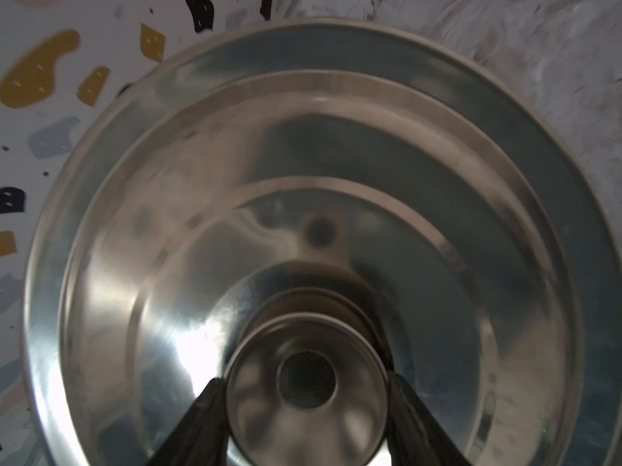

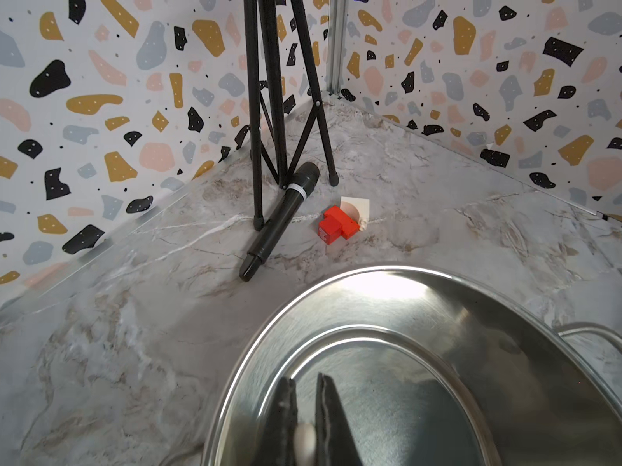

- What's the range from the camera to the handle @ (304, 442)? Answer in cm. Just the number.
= 7.5
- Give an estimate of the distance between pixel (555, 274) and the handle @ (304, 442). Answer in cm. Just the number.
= 50.4
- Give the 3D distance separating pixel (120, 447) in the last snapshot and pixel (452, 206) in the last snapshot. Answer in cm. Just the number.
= 57.3
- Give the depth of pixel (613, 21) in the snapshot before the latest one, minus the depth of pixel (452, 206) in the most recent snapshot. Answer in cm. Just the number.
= -20.1
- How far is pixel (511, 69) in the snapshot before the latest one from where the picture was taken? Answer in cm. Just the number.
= 28.1
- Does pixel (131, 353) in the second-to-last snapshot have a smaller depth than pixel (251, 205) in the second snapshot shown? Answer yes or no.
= Yes
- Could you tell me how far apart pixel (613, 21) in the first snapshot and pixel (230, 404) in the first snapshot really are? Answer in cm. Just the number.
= 45.6
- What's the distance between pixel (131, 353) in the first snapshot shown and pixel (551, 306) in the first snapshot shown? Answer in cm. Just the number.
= 18.8
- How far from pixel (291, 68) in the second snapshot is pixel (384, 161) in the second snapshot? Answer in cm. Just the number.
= 29.6
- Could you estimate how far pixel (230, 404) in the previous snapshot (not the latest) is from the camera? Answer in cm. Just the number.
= 8.5
